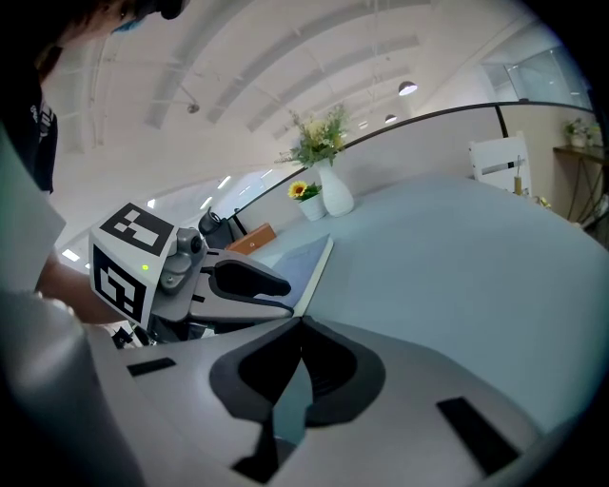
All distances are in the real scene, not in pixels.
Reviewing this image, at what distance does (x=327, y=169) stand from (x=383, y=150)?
0.349 m

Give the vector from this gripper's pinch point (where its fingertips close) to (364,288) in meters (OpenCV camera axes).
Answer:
(0.082, -0.001, 0.059)

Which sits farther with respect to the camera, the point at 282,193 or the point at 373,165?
the point at 282,193

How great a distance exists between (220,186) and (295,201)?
4987mm

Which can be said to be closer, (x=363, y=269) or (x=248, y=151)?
(x=363, y=269)

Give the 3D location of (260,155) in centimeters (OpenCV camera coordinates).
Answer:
(-130.0, -273.5, 378.8)

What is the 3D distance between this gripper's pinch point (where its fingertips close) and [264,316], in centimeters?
3.4

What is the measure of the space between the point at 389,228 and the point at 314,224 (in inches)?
12.60

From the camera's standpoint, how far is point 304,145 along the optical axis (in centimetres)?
40.0

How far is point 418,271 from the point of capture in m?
0.142

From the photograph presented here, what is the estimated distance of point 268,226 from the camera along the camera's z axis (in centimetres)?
66.6

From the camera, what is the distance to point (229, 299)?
0.117 meters

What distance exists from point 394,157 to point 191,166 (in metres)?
3.368

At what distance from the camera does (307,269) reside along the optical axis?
0.242 meters

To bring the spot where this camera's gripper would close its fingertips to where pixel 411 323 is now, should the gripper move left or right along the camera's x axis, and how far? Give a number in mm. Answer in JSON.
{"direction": "right", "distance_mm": 102}

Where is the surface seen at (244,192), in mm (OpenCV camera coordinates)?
(-2216, -2016, 4939)

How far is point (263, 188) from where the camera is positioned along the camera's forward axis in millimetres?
5143

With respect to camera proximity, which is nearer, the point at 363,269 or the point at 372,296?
the point at 372,296

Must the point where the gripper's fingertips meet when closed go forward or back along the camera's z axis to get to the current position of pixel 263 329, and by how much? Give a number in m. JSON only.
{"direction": "back", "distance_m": 0.024}

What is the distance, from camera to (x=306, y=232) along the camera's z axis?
0.505 m

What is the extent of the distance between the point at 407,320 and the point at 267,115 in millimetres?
5031

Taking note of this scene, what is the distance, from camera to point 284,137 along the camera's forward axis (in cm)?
417.8

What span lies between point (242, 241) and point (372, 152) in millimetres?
729

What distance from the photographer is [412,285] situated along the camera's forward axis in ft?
0.432

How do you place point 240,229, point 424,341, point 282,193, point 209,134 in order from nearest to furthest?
point 424,341, point 282,193, point 240,229, point 209,134

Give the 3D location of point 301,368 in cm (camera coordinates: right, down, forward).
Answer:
(-0.3, 12.7, 12.3)

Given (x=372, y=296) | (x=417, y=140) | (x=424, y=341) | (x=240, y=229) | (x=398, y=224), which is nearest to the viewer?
(x=424, y=341)
